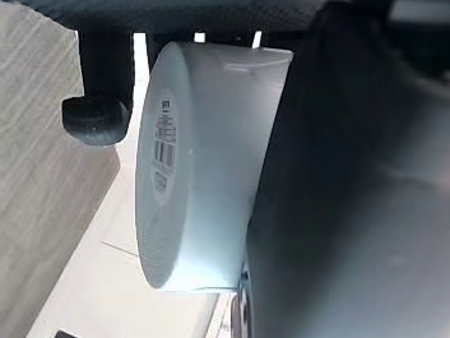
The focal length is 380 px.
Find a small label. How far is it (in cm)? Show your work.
Position in the image: (163, 156)
Edges: (164, 89), (164, 204)
Size in pixels = 204 - 89 = 115 px
True size: about 3.1 cm
Depth = focal length * true size / size in pixels = 380 * 3.1 / 115 = 10.2 cm
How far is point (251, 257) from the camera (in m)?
0.077
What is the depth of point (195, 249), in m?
0.085
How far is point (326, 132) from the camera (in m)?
0.053
